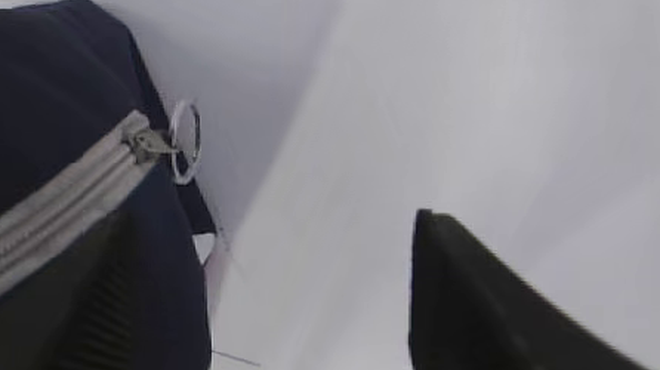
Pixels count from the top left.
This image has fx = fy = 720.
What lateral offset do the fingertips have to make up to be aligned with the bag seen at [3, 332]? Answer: 3 centimeters left
